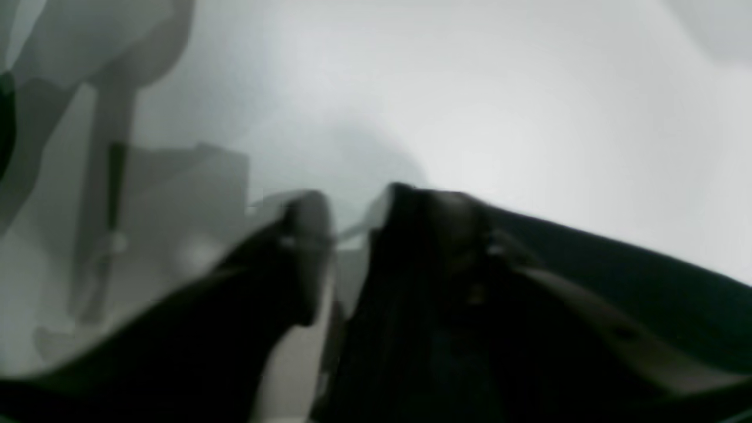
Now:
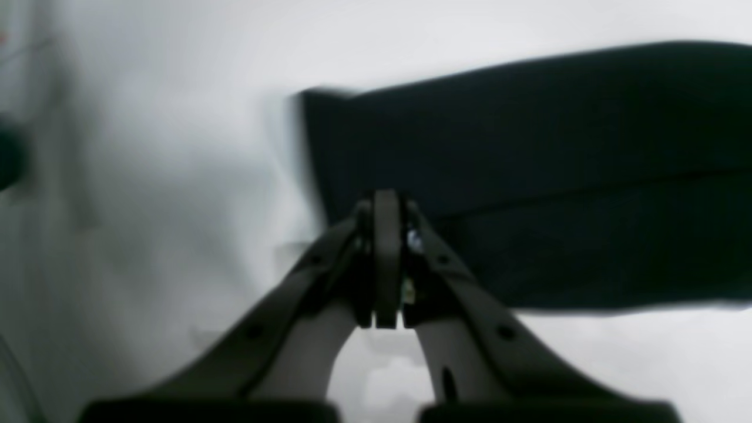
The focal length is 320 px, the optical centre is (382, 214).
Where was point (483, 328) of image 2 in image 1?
on the gripper
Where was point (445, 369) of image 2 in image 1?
on the gripper
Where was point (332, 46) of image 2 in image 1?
[606, 210]
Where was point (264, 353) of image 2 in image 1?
on the gripper
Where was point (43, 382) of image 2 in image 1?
out of view
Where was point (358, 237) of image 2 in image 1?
on the gripper
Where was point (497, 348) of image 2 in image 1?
on the gripper
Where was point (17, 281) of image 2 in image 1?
out of view
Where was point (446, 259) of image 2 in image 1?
on the gripper
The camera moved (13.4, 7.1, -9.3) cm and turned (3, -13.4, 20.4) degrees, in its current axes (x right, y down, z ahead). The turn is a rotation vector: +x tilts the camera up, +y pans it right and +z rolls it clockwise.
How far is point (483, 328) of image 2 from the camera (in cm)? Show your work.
Same point in image 1: it moves with the camera, so can't triangulate
Depth by eye ~ 6.2 cm
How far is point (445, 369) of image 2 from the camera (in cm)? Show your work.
Same point in image 1: it moves with the camera, so can't triangulate
Depth by eye ~ 7.8 cm
